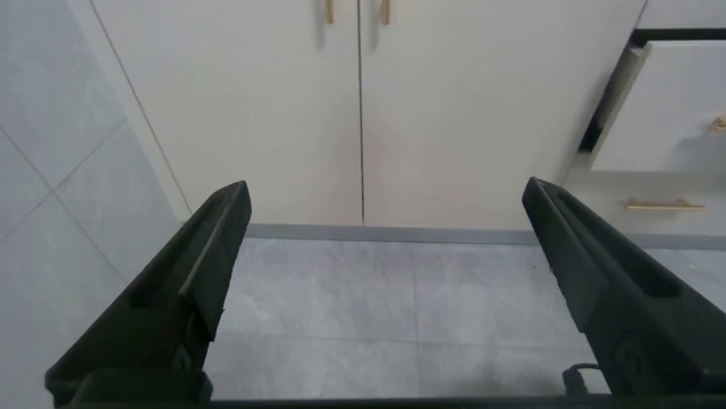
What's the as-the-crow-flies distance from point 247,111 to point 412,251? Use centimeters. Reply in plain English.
The actual distance between point 247,111 and point 412,251 is close to 55.1 centimeters.
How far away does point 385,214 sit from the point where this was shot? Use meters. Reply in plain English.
The range from the camera to point 385,214 is 0.893 meters.
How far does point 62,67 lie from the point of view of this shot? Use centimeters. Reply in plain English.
From the lens, point 62,67 is about 57.9 centimeters away.
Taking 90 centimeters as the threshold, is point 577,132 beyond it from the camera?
no
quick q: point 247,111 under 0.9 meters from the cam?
yes
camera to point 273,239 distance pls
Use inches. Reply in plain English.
The z-distance from the camera to point 273,239 is 41.4 inches.
